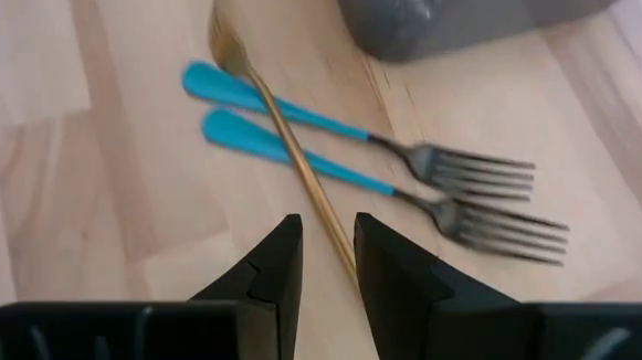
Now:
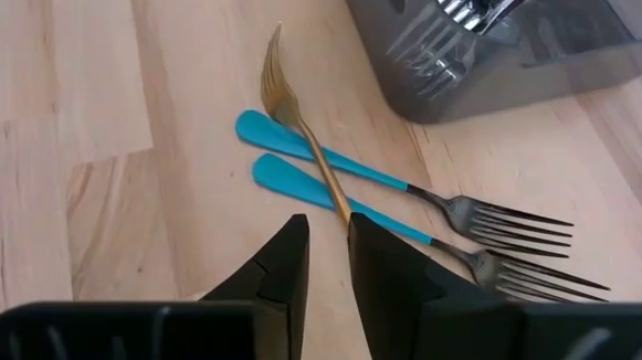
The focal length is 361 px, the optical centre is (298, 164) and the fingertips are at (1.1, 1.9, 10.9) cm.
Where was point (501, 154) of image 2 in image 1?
[465, 95]
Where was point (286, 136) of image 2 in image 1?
[237, 87]
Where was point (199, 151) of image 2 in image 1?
[143, 108]
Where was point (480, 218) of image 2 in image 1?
[443, 166]
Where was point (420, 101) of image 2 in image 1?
[387, 35]
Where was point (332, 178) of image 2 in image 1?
[287, 131]
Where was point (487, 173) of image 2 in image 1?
[451, 117]
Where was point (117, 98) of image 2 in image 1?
[48, 54]
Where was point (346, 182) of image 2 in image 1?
[302, 134]
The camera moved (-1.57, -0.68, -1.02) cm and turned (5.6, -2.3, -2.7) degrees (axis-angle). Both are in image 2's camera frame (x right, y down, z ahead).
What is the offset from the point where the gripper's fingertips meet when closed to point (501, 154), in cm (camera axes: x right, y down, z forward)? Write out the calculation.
Same point in image 1: (465, 95)
Lens distortion: small
Corrected for the turn = (465, 95) rotated by (-5.6, 2.3, 2.7) degrees = (483, 138)
Disparity in x = 483 - 501 = -18 px
Pixels from centre = 483 - 298 = 185 px
Depth = (focal length * move right - pixels from centre * move ahead) / disparity = (361 * (-1.57) - 185 * (-1.02)) / (-18) = (-566.77 - (-188.7)) / (-18) = -378.07 / (-18) = 21.0 cm
Right of the camera = (x - centre x) * depth / focal length = (501 - 298) * 21.0 / 361 = 11.8 cm
Down from the camera = (y - centre y) * depth / focal length = (154 - 164) * 21.0 / 361 = -0.6 cm
From the fingertips = (right, down, depth) - fingertips = (11.8, -0.6, 21.0) - (1.1, 1.9, 10.9) = (10.7, -2.5, 10.1) cm
Between the fingers? no
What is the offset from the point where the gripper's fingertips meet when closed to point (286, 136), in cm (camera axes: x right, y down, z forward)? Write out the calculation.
Same point in image 1: (237, 87)
Lens distortion: small
Corrected for the turn = (237, 87) rotated by (-5.6, 2.3, 2.7) degrees = (255, 121)
Disparity in x = 255 - 286 = -31 px
Pixels from centre = 255 - 298 = -43 px
Depth = (focal length * move right - pixels from centre * move ahead) / disparity = (361 * (-1.57) - (-43) * (-1.02)) / (-31) = (-566.77 - 43.86) / (-31) = -610.63 / (-31) = 19.7 cm
Right of the camera = (x - centre x) * depth / focal length = (286 - 298) * 19.7 / 361 = -0.7 cm
Down from the camera = (y - centre y) * depth / focal length = (136 - 164) * 19.7 / 361 = -1.5 cm
From the fingertips = (right, down, depth) - fingertips = (-0.7, -1.5, 19.7) - (1.1, 1.9, 10.9) = (-1.8, -3.4, 8.8) cm
Between the fingers? no
